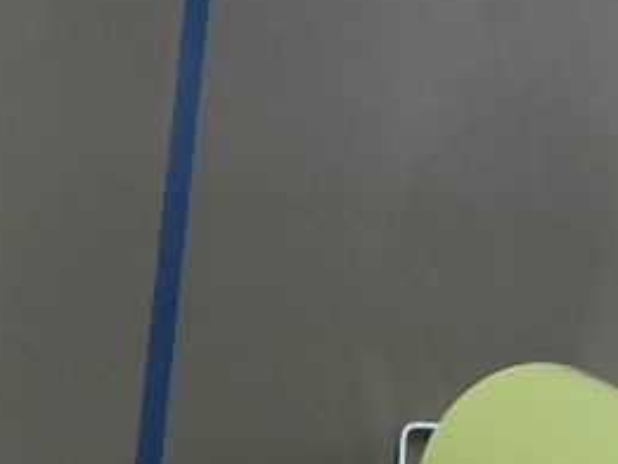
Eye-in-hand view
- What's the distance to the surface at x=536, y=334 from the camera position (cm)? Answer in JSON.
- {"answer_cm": 40.3}
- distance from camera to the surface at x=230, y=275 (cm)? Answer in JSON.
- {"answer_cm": 41.3}
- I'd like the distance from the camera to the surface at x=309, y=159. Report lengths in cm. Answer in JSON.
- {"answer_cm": 41.6}
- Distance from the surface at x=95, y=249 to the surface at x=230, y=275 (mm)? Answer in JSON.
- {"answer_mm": 53}
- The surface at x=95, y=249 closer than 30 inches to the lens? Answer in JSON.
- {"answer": true}
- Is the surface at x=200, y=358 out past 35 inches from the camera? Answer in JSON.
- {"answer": false}
